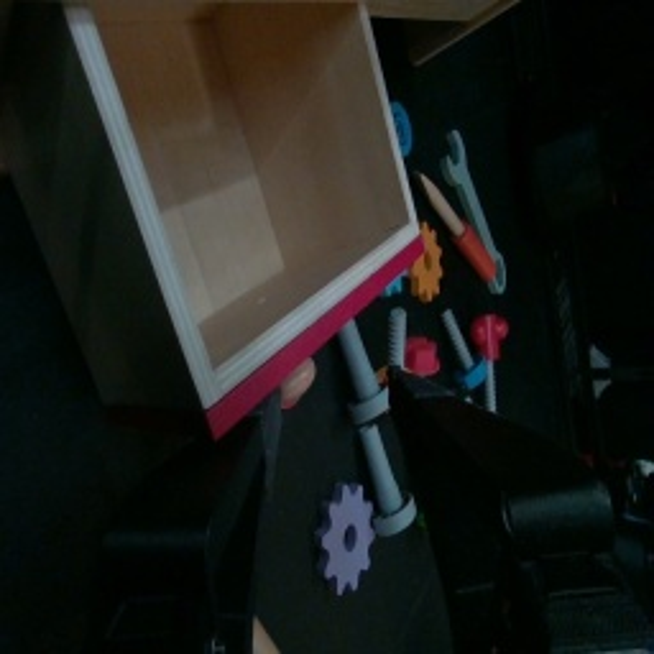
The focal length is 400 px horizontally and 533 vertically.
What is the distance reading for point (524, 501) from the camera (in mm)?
72

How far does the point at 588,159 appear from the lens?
546mm

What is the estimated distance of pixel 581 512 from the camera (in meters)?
0.071

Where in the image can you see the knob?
(300, 384)

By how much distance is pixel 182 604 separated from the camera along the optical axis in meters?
0.069

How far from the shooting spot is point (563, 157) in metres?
0.557

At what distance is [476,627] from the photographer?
9.8cm

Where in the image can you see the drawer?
(259, 195)

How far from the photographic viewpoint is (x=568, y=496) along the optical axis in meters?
0.072
